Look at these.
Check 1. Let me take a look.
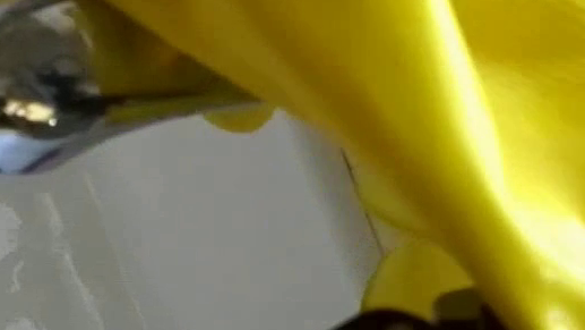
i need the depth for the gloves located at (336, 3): Roughly 11 cm.
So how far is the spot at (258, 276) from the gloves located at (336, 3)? Roughly 46 cm.
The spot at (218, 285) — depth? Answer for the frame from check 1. Roughly 54 cm.
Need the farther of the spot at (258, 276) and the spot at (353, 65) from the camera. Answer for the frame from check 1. The spot at (258, 276).
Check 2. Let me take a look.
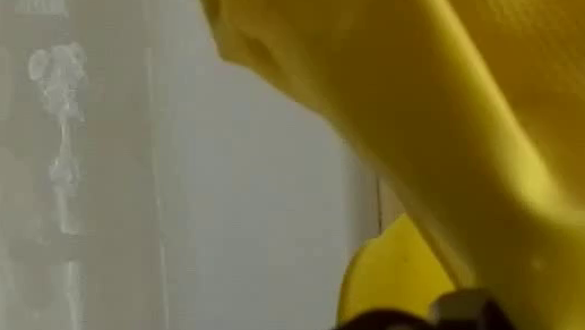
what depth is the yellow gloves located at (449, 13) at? Roughly 12 cm.
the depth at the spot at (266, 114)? Roughly 65 cm.
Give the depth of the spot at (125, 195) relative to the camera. Roughly 59 cm.
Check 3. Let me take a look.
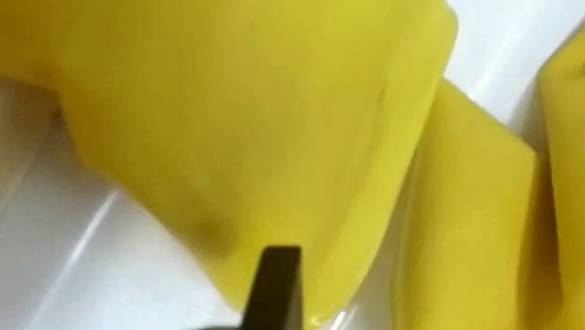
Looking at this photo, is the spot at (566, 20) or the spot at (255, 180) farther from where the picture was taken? The spot at (566, 20).
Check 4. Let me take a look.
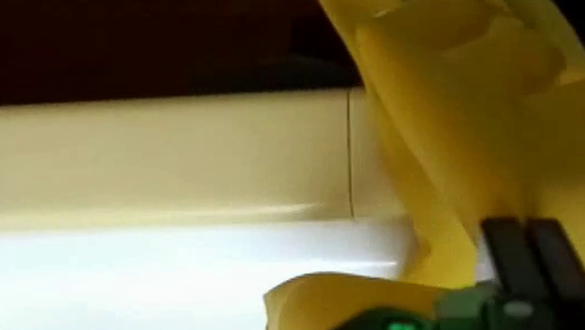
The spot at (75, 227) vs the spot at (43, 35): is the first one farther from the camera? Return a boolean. False
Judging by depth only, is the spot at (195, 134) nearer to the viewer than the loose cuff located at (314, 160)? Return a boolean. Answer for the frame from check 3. True
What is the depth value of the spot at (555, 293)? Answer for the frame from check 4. Roughly 13 cm.
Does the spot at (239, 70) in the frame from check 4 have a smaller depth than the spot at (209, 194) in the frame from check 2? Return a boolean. False
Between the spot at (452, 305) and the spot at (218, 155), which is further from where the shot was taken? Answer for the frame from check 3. The spot at (452, 305).
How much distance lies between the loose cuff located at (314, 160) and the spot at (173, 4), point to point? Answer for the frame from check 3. Roughly 6 cm.
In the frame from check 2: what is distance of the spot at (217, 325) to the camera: Roughly 62 cm.
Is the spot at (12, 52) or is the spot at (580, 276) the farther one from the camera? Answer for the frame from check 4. The spot at (12, 52).
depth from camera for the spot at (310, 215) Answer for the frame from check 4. Roughly 34 cm.
